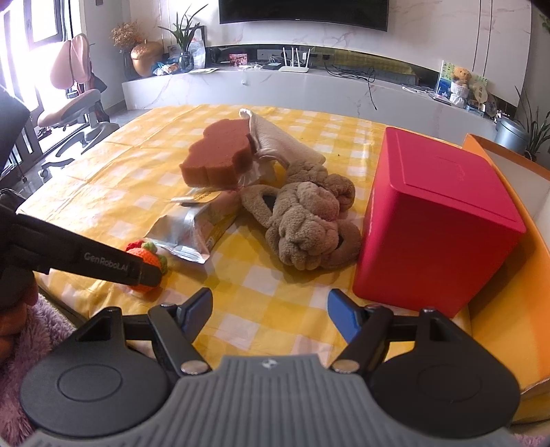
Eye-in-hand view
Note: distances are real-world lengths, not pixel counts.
Can you estimate how far the spot at pixel <334, 20> is from the spot at pixel <132, 66>? Answer in a sentence.
Answer:
Taking depth into account, the spot at pixel <132, 66> and the spot at pixel <334, 20> are 179.6 centimeters apart.
Does the spot at pixel <132, 66> or the spot at pixel <334, 20> sit farther from the camera? Answer in a sentence.
Answer:
Between the spot at pixel <132, 66> and the spot at pixel <334, 20>, the object deeper in the scene is the spot at pixel <132, 66>.
What's the camera's distance to the spot at pixel <86, 103>? Answer in a sentence.
Answer:
Measured from the camera, the spot at pixel <86, 103> is 115.6 centimeters away.
